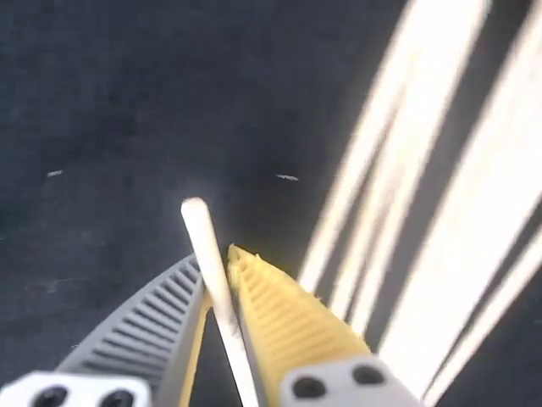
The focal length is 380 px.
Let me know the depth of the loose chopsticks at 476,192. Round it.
Around 6 inches
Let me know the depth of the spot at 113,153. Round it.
Around 5 inches
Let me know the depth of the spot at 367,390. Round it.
Around 3 inches
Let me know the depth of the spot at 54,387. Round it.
Around 3 inches
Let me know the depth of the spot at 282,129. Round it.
Around 5 inches
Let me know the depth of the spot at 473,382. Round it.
Around 7 inches
